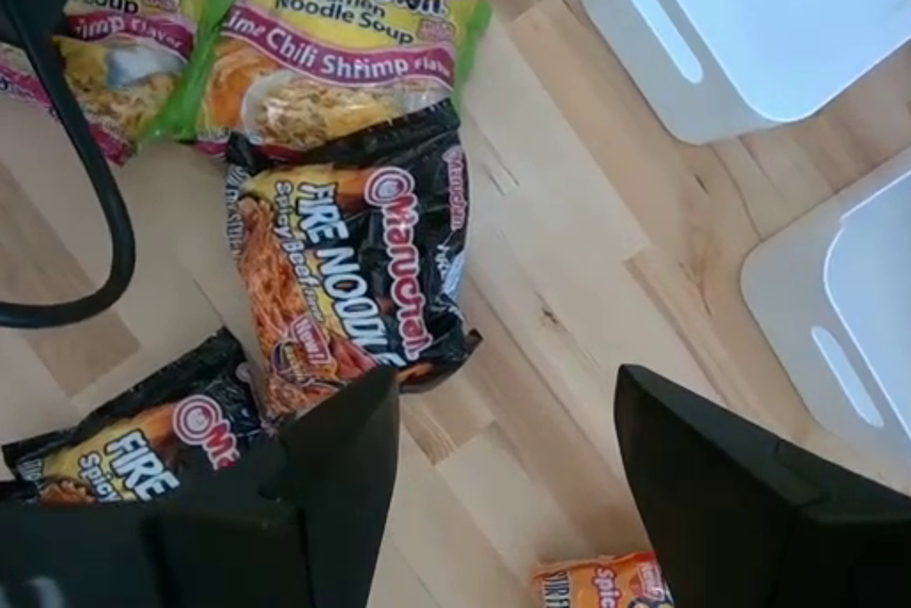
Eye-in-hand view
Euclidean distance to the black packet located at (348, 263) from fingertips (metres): 0.174
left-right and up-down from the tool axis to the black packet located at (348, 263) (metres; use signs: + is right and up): -0.061, -0.025
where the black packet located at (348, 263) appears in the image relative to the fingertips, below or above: above
